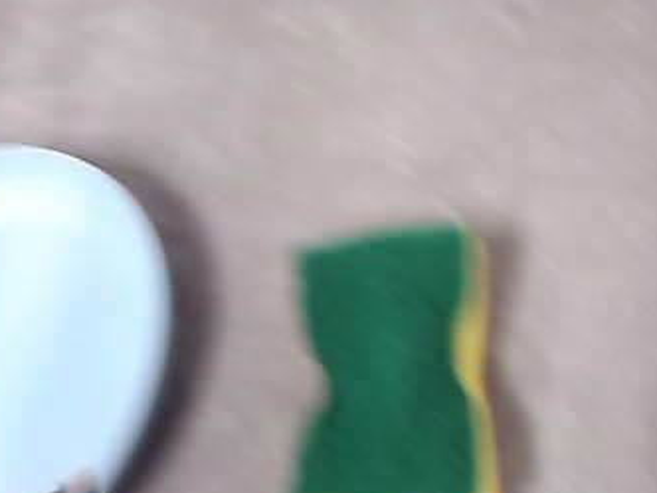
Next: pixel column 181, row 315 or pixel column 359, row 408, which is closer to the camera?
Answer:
Pixel column 359, row 408.
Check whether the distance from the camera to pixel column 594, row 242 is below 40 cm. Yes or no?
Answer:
Yes.
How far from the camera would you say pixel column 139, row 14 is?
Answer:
About 48.0 cm.
